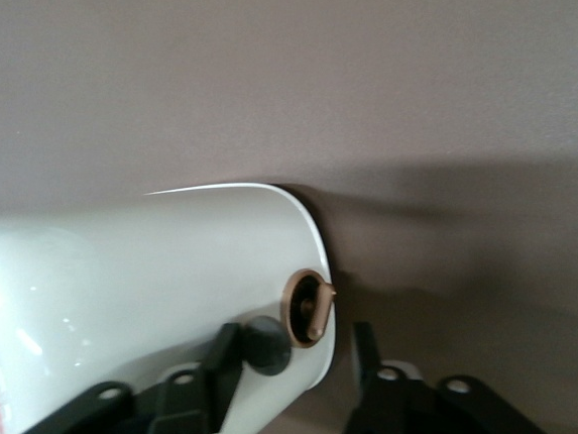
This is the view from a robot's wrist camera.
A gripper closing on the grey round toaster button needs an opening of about 19mm.
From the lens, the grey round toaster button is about 153mm away.
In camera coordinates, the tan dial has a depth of 196mm.
